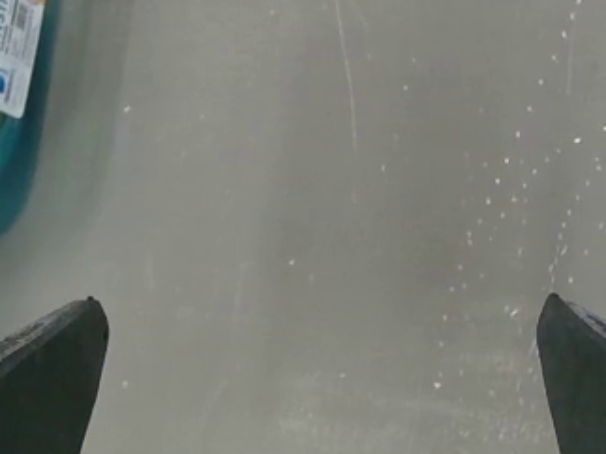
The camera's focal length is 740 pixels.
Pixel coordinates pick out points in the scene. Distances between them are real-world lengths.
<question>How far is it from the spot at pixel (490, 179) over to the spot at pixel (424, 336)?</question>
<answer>approximately 93 mm</answer>
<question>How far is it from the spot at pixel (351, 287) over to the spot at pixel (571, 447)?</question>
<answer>approximately 296 mm</answer>
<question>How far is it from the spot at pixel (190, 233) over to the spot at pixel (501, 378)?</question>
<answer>approximately 214 mm</answer>
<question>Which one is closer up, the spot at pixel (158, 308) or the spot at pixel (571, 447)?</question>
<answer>the spot at pixel (571, 447)</answer>
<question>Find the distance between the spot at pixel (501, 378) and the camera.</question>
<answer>approximately 380 mm</answer>
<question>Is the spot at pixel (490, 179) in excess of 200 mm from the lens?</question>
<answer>yes</answer>
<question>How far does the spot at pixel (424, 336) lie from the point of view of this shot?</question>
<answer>approximately 400 mm</answer>
